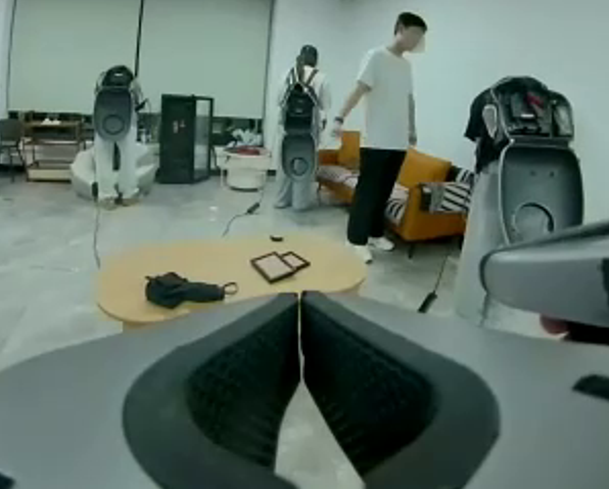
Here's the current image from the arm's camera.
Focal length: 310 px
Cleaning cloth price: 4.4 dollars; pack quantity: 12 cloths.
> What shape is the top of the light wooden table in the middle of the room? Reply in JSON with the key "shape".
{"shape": "oval"}
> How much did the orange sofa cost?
The photo can't tell us what the sofa cost.
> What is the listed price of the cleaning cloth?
The listed price is 4.4 dollars.
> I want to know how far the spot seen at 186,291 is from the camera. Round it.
3 feet
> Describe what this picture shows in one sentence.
Seen over a gripper's jaws, several people stand around a bright room, some wearing large grey and black packs on their backs, with a low wooden table and an orange sofa nearby.
